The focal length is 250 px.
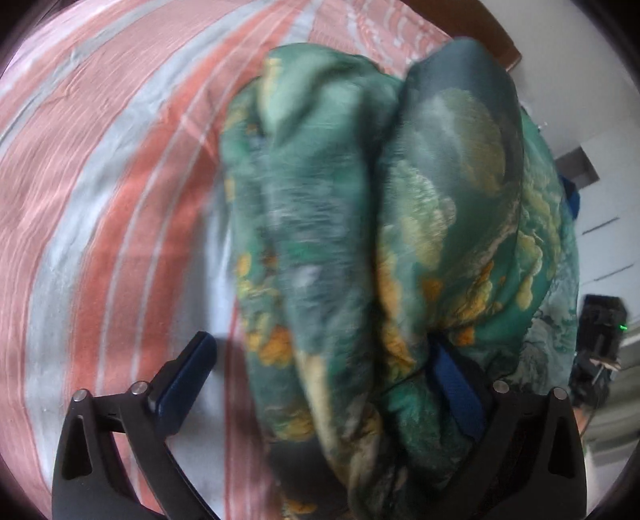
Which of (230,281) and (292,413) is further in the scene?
(230,281)

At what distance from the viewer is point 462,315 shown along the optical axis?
0.09m

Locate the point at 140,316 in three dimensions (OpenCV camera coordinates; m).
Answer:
(-0.080, 0.024, 0.090)

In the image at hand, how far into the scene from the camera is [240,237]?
0.09 m

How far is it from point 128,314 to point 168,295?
0.075ft

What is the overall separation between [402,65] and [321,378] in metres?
0.59

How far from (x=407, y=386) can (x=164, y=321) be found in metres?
0.11

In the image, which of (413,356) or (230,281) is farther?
(230,281)

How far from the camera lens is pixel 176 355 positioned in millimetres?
95

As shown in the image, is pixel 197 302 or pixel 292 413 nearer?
pixel 292 413

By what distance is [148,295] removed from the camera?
0.310 feet

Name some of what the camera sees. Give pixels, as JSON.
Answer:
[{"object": "green garment", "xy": [380, 223]}, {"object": "bed", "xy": [100, 192]}]

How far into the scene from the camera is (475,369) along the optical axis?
0.231 feet

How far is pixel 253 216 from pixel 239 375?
0.244ft

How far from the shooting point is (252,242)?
0.285ft

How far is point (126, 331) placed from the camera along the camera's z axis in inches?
3.32

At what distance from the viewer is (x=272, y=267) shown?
0.09m

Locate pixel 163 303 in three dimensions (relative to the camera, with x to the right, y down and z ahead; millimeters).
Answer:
(-71, 19, 98)
